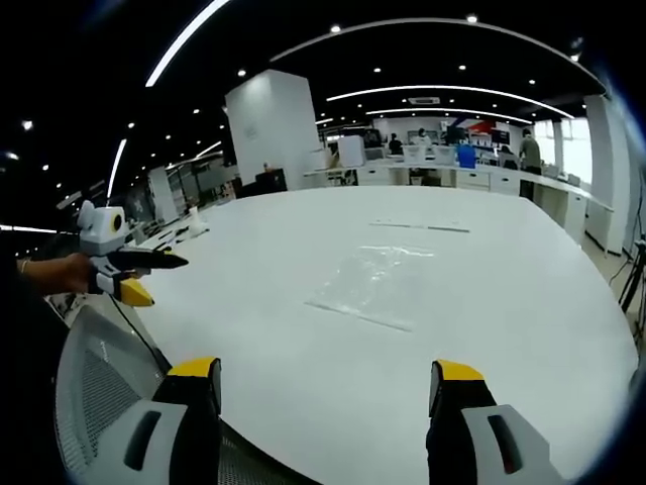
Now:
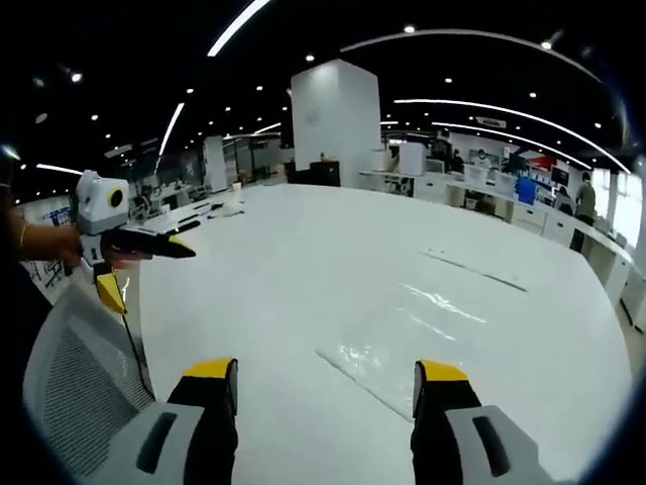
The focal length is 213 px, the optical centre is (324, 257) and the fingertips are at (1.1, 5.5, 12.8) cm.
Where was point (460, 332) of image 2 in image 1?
[419, 275]
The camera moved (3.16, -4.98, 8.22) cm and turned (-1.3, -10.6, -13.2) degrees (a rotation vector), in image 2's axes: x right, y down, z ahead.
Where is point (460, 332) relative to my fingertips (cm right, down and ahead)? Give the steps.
Match in image 1: (419, 275)
Lens distortion: too large to triangulate
Estimated depth ≈ 25.1 cm
Right of the camera ≈ 20.0 cm
Down from the camera ≈ 11.1 cm
Offset = (right, down, depth) − fingertips = (20.0, 11.1, 25.1) − (1.1, 5.5, 12.8) = (18.9, 5.6, 12.3) cm
Would the fingertips close on that exact spot? no
